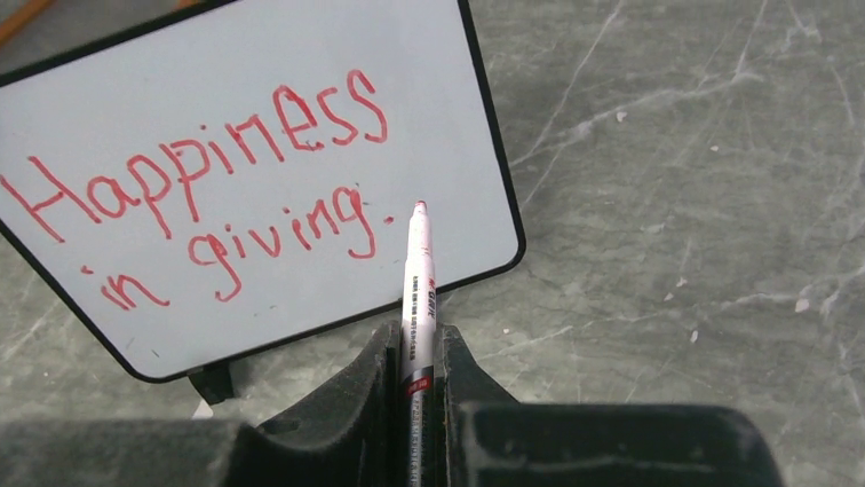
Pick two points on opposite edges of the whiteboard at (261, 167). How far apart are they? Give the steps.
True size ~ 29.7 cm
Edge pixels: (16, 247), (489, 94)
Size in pixels = sqrt((489 - 16)**2 + (247 - 94)**2) = 497 px
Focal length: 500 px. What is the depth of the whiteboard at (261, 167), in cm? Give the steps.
Distance from the camera = focal length * true size / size in pixels = 500 * 29.7 / 497 = 29.9 cm
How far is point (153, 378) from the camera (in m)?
0.357
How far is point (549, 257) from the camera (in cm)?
37.6
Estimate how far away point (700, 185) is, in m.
0.378
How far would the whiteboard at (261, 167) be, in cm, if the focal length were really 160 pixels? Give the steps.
Distance from the camera = focal length * true size / size in pixels = 160 * 29.7 / 497 = 9.6 cm
